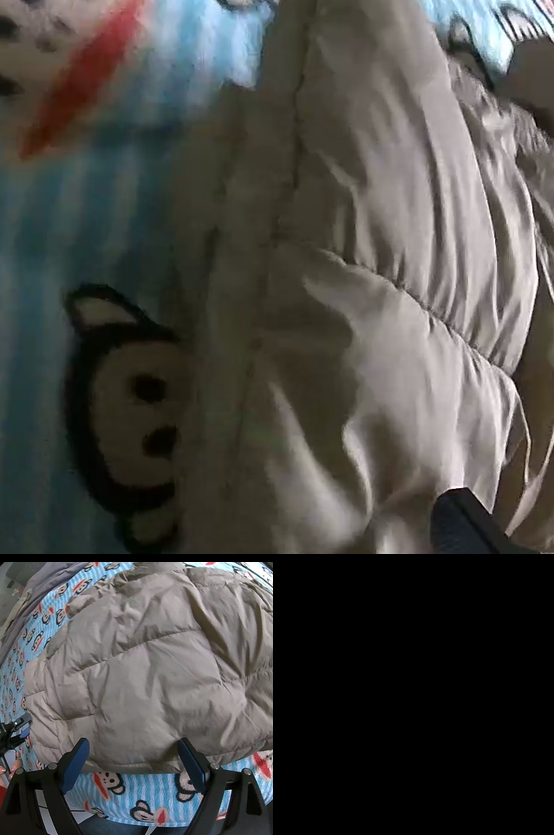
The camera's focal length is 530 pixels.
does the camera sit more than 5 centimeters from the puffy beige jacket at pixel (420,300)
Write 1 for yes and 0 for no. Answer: 1
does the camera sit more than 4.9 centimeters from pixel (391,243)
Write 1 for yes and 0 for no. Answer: 1
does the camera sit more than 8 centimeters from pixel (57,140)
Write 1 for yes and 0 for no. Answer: 1
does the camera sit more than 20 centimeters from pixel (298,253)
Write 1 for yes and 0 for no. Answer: 0
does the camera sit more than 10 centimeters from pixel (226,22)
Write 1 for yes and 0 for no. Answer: 1
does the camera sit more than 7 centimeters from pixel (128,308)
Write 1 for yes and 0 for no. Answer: 1
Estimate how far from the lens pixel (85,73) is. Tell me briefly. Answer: Estimated at 13.9 centimeters.
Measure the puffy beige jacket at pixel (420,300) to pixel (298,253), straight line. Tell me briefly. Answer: Estimated: 3.1 centimeters.
